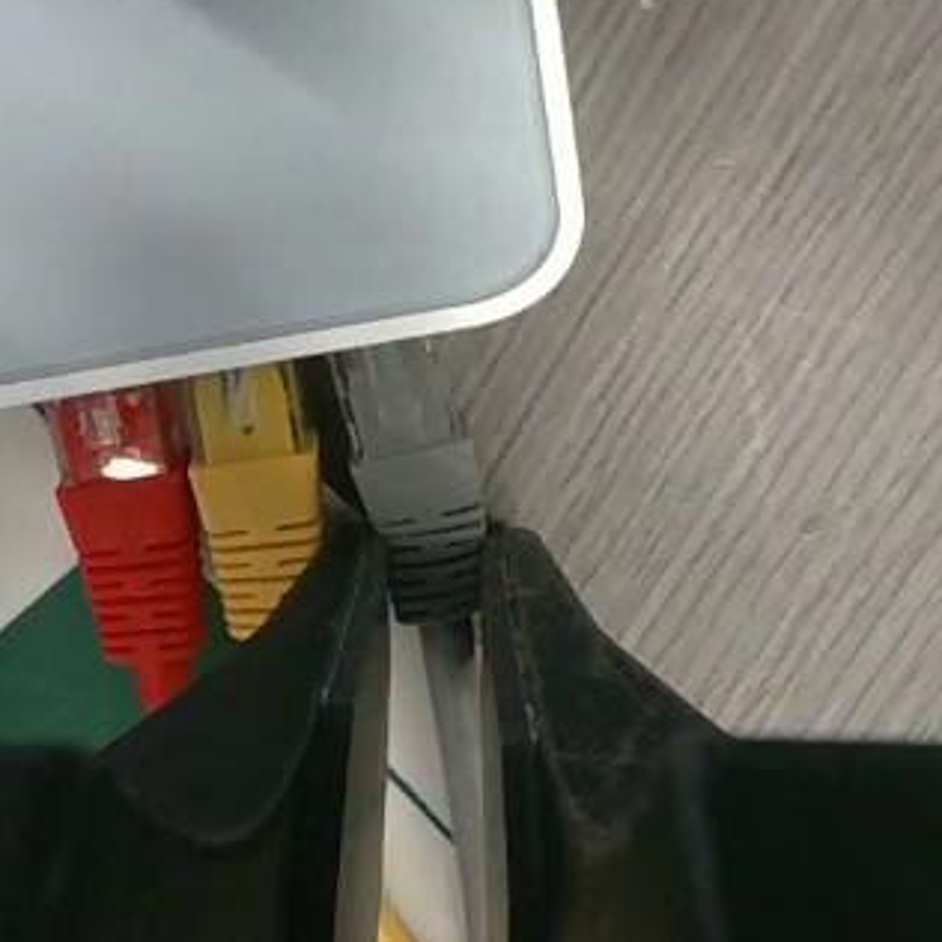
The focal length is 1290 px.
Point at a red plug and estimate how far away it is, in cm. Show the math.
Pixel: (120, 448)
Edge pixels: (80, 557), (198, 541)
Apparent size = √((198 − 80)² + (557 − 541)²) = 119 px
Real size ≈ 1.2 cm
Depth = focal length × real size / apparent size = 1290 × 1.2 / 119 = 13.0 cm
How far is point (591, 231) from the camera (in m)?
0.14
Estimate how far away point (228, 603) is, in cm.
13.8
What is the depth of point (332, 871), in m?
0.08
